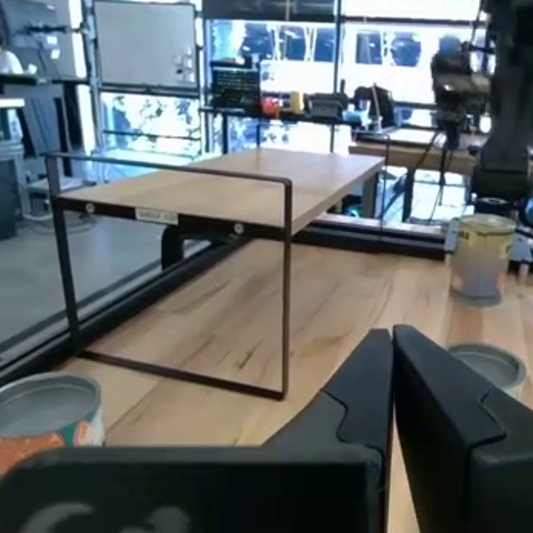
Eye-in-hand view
(1) Along the gripper's forward direction, how far do the fingertips have left to the can near column 39, row 415? Report lengths in mm. Use a full sentence.
Solution: In the gripper's forward direction, the gap from the tips to the can near column 39, row 415 measures 156 millimeters.
(2) In the gripper frame, where vertically is the can near column 39, row 415 compared with the gripper's line of pointing? Report lengths in mm. Use a full sentence.
Solution: In the wrist view, the vertical jog that puts the tool tip in line with the can near column 39, row 415 is 137 millimeters down.
(3) Lateral offset direction of the can near column 39, row 415 relative to the TCP: left or right? Use a full sentence.
Solution: The can near column 39, row 415 lies to the gripper's left.
